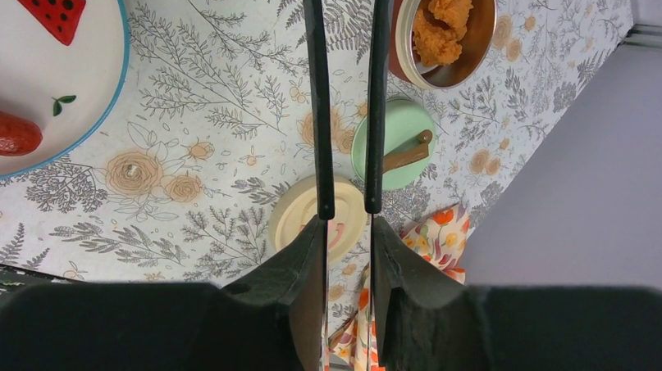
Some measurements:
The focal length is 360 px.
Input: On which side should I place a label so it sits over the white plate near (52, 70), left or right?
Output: left
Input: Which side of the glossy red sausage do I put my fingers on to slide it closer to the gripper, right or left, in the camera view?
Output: left
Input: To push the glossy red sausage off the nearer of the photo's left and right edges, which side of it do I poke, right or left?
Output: right
